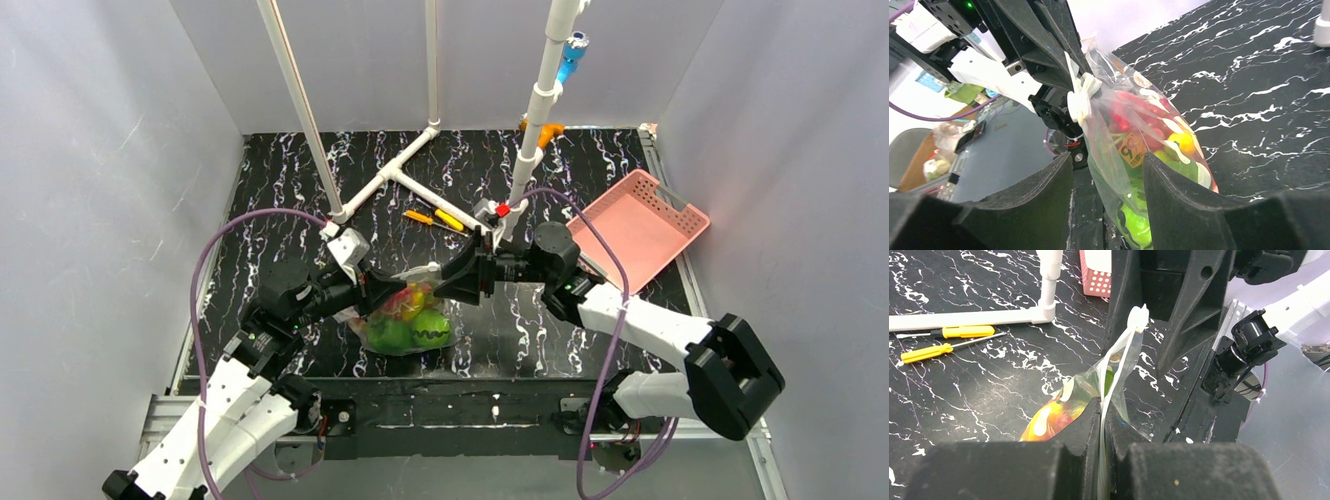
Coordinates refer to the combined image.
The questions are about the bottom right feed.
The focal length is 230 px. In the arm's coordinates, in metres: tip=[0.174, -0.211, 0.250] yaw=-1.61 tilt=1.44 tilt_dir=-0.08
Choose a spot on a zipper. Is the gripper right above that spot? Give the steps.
Zipper: pixel (1124, 351)
Where the gripper would land: (1101, 403)
Gap right in the image ≈ 0.006 m
Gap up in the image ≈ 0.020 m
Image right, in the arm's axes = (cos(yaw), sin(yaw)) = (cos(-1.61), sin(-1.61)) = (-0.039, -0.999)
Image up, in the arm's axes = (-sin(yaw), cos(yaw)) = (0.999, -0.039)
Move = gap right × image right + gap up × image up = 0.006 × (-0.039, -0.999) + 0.020 × (0.999, -0.039) = (0.020, -0.007) m
Target = tip + move = (0.174, -0.211) + (0.020, -0.007) = (0.194, -0.218) m
Distance to move = √(0.020² + (-0.007)²) = 0.021 m
Lined up (within 0.02 m)? 0.021 ≥ 0.02, so no
